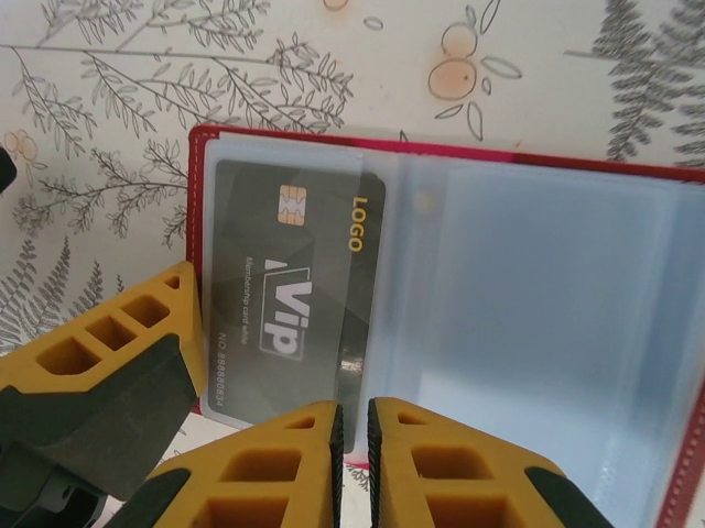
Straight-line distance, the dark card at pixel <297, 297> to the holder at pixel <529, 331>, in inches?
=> Roughly 2.7 inches in a straight line.
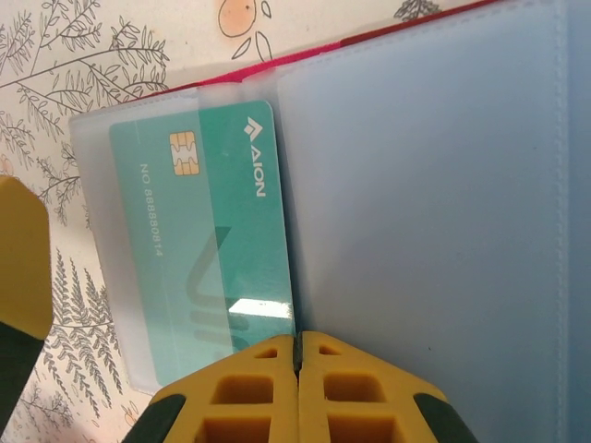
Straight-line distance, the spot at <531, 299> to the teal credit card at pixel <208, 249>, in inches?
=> Roughly 3.0 inches in a straight line.
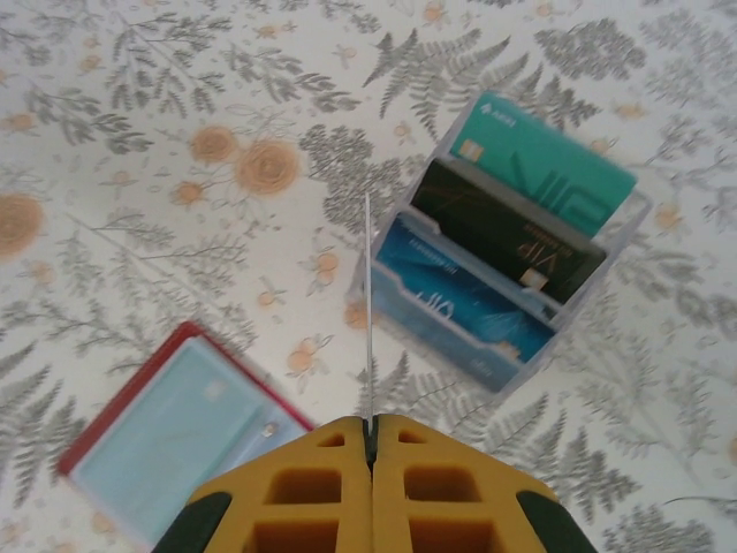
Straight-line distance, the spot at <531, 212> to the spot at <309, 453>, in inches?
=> Roughly 6.9 inches in a straight line.
